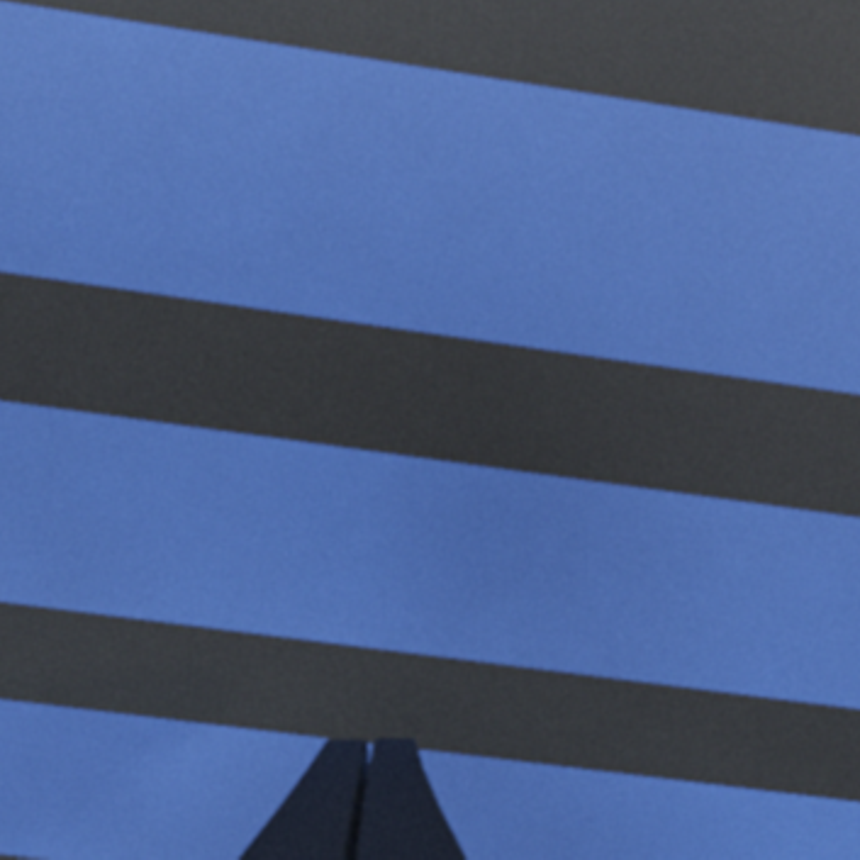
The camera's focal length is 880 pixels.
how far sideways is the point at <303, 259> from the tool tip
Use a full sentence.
Centering the tool tip on the point at <303, 259> calls for a sideways translation of 1.0 centimetres left.
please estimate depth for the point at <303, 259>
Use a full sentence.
The distance between the lens and the point at <303, 259> is 12.6 centimetres.
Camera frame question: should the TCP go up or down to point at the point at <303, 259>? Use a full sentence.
In this camera frame, the fingers aim at the point at <303, 259> once they move up.
